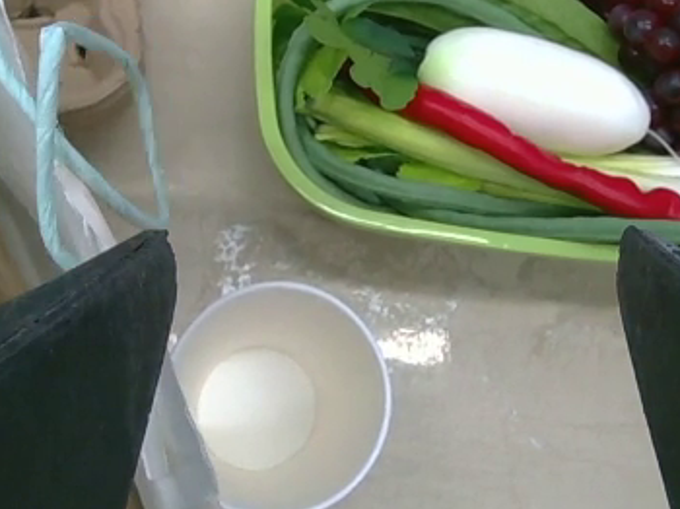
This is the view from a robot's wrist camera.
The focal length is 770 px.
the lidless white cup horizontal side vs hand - Left.
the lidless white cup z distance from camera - 35.1 cm.
